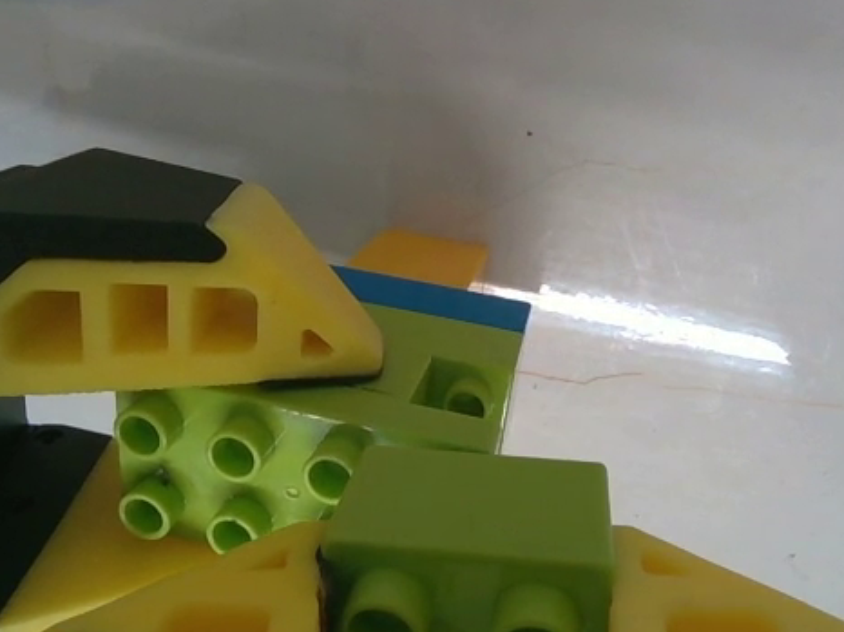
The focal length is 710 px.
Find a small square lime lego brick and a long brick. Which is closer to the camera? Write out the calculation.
Small square lime lego brick: at (469, 529), depth ≈ 7.8 cm
Long brick: at (234, 462), depth ≈ 11.4 cm
Comparison: 7.8 < 11.4
Answer: small square lime lego brick
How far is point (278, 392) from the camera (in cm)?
11.4
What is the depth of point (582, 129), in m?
0.188
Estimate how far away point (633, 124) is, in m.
0.185
